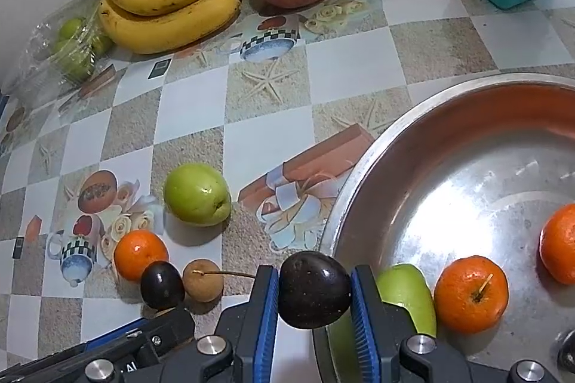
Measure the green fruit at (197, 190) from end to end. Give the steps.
Physical span ≈ 3.8 cm
Opposite edges: (197, 163), (197, 225)
Span in the image = 225 - 163 = 62 px
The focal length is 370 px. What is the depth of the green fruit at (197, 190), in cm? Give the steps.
Depth = focal length · physical span / span in the image = 370 · 3.8 / 62 = 22.7 cm
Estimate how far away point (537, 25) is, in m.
0.227
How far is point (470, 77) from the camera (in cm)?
22.2
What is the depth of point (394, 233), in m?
0.193
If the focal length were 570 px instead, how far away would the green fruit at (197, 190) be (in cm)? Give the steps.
Depth = focal length · physical span / span in the image = 570 · 3.8 / 62 = 34.9 cm
